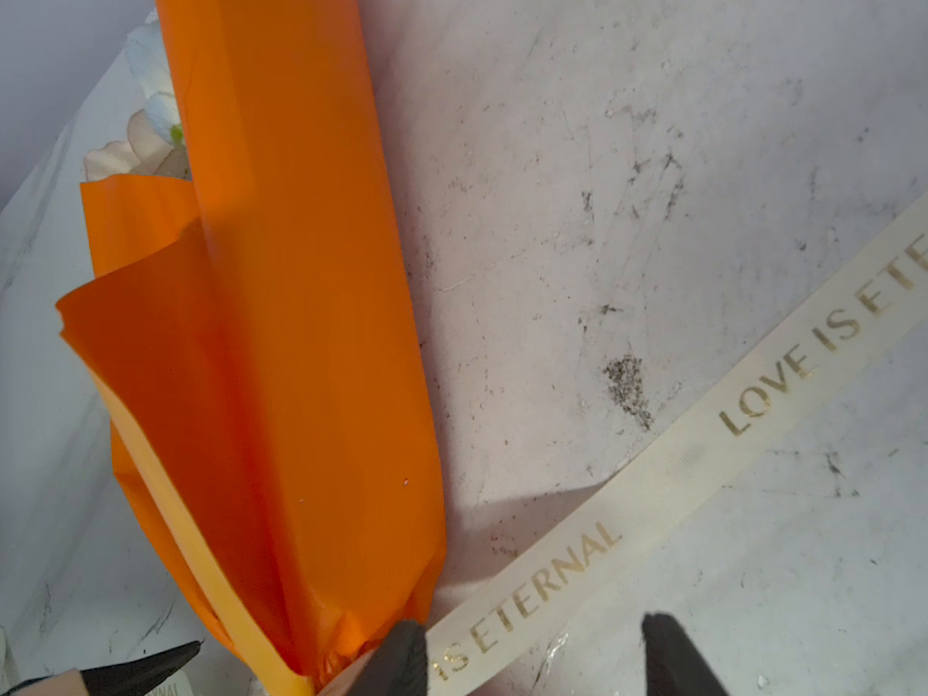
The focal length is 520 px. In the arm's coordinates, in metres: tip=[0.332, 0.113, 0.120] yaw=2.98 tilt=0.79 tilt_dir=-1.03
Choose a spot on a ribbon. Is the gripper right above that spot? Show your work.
Ribbon: at (836, 332)
Going straight down, the gripper lands at: (683, 528)
Error right in the image ~ 0.050 m
Error up in the image ~ 0.061 m
Image right, in the arm's axes = (cos(yaw), sin(yaw)) = (cos(2.98), sin(2.98)) = (-0.987, 0.161)
Image up, in the arm's axes = (-sin(yaw), cos(yaw)) = (-0.161, -0.987)
Move = error right * image right + error up * image up = 0.050 * (-0.987, 0.161) + 0.061 * (-0.161, -0.987) = (-0.059, -0.052) m
New position = tip + move = (0.332, 0.113) + (-0.059, -0.052) = (0.273, 0.061) m
Distance to move = sqrt((-0.059)**2 + (-0.052)**2) = 0.079 m
Lined up (within 0.02 m)? 0.079 >= 0.02, so no
